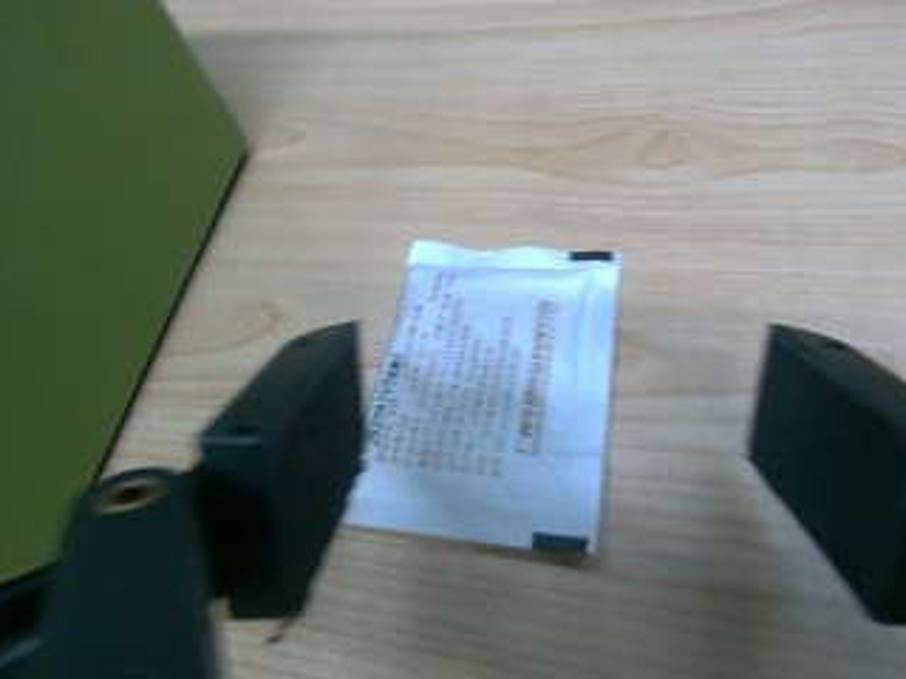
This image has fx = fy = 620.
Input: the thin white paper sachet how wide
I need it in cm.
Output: 4.8 centimetres.
